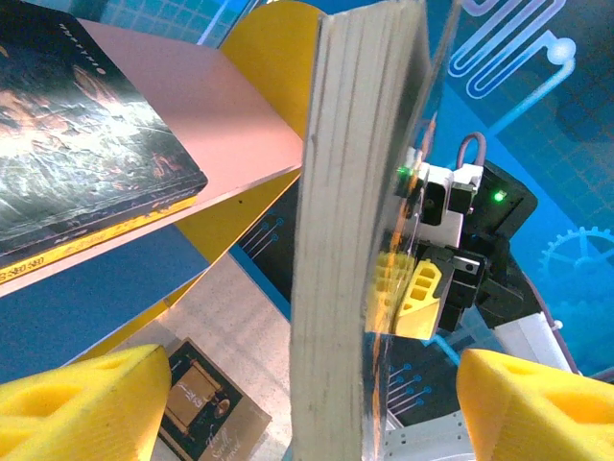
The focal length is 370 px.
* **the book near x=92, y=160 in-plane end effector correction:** Left by 11.2 centimetres, up by 1.8 centimetres.
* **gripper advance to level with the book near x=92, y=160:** 11.4 centimetres.
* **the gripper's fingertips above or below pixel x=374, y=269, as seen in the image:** Below.
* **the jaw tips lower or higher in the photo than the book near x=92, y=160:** Lower.
